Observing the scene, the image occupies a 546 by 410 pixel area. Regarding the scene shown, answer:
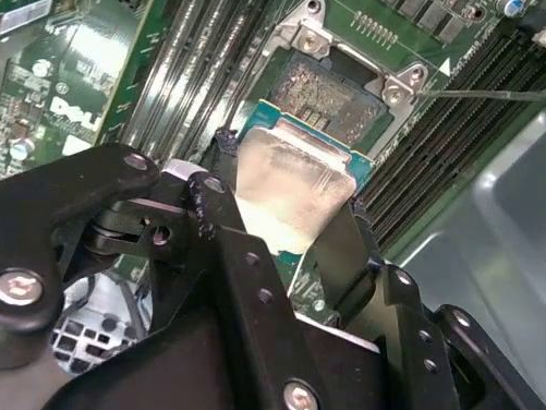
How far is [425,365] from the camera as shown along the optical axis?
85 mm

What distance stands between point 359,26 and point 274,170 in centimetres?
8.6

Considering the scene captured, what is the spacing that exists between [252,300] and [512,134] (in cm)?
19.2

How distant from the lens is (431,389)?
78 mm

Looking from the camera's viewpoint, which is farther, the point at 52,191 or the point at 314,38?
the point at 314,38

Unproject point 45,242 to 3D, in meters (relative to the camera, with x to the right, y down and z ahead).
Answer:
(-0.037, 0.006, 0.068)

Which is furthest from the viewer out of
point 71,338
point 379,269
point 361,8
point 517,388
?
point 71,338

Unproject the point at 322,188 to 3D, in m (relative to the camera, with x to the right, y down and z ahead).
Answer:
(0.016, -0.006, 0.147)

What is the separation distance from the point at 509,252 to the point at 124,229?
16.9 cm

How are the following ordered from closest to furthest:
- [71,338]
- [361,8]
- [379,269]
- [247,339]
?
[247,339] < [379,269] < [361,8] < [71,338]

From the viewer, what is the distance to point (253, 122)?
0.14 metres

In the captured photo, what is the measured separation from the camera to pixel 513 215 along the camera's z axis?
20.2cm

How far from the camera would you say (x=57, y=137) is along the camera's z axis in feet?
0.70

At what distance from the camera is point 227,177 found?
12.5 cm

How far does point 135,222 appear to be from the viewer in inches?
3.94

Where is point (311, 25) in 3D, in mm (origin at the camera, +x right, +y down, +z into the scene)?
(16, -74, 181)

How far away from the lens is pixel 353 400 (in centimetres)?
7.5

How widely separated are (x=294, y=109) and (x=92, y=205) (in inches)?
5.26

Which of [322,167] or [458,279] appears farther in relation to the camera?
[458,279]

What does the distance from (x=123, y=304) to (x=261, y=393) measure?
0.871 feet

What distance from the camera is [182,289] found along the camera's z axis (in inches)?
3.80

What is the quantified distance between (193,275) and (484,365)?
0.07 metres

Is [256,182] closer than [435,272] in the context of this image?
Yes
